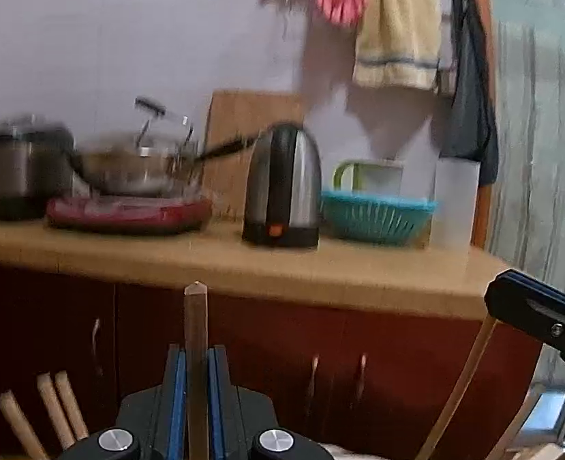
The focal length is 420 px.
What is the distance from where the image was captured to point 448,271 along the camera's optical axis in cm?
71.8

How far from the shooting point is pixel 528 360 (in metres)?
0.602

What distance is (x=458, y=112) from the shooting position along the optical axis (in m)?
0.994

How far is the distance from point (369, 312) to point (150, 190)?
0.495 metres

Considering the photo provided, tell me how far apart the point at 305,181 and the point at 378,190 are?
0.266 m

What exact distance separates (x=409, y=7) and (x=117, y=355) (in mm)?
1058

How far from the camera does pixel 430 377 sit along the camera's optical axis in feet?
2.006

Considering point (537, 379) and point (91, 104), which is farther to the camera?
point (537, 379)

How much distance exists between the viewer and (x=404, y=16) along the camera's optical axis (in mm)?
966

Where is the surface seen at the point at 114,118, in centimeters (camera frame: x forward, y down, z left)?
(114.2, -33.8, 48.5)

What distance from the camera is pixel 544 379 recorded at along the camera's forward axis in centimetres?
138.5

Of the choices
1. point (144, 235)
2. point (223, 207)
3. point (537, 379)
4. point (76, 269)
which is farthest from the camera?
point (537, 379)

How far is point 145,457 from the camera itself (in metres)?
0.072

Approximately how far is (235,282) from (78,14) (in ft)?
3.555

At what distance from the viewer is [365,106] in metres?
1.108

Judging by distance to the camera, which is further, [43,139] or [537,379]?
[537,379]

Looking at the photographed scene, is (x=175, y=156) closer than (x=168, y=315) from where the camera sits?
No

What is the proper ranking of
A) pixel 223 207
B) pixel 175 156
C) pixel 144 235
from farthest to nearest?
1. pixel 223 207
2. pixel 175 156
3. pixel 144 235

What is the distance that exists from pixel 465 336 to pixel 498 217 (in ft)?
2.946

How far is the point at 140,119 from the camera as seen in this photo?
3.738 feet

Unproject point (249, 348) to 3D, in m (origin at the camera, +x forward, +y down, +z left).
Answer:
(0.615, 0.177, 0.047)

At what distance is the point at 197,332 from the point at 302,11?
1169mm

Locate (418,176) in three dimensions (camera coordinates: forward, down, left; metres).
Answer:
(1.123, -0.149, -0.381)
